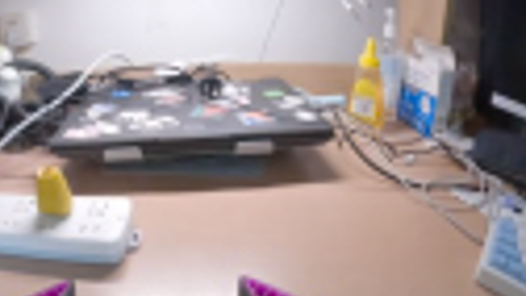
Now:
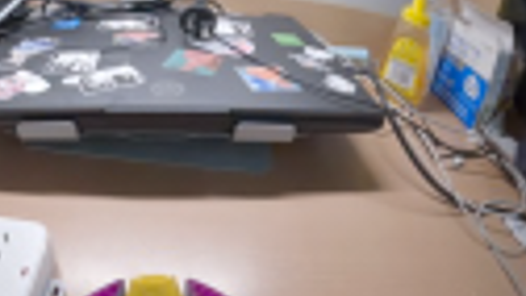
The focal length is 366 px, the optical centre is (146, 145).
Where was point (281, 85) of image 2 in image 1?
[265, 119]
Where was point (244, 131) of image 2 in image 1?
[241, 147]
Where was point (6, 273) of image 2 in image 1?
[109, 219]
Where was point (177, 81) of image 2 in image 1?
[200, 123]
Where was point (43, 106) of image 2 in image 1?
[120, 139]
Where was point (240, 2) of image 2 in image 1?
[241, 70]
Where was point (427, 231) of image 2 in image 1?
[376, 200]
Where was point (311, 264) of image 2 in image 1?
[288, 218]
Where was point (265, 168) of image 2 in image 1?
[259, 174]
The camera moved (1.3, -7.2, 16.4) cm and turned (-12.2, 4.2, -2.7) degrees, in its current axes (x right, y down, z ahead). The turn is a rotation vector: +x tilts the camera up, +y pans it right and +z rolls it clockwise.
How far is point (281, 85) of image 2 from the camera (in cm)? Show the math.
Match in image 1: (265, 119)
Lens distortion: too large to triangulate
Depth by eye ≈ 27.4 cm
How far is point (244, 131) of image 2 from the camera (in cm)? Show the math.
Match in image 1: (241, 147)
Lens distortion: small
Corrected for the turn = (241, 147) rotated by (12.2, -4.2, 2.7) degrees = (216, 72)
Parallax in y = 72 − 131 = -59 px
Pixels from centre = 72 − 145 = -73 px
Depth = (focal length × move down − pixels from centre × move ahead) / parallax = (366 × (-7.2) − (-73) × 16.4) / (-59) = (-2635.2 − (-1197.2)) / (-59) = -1438 / (-59) = 24.4 cm
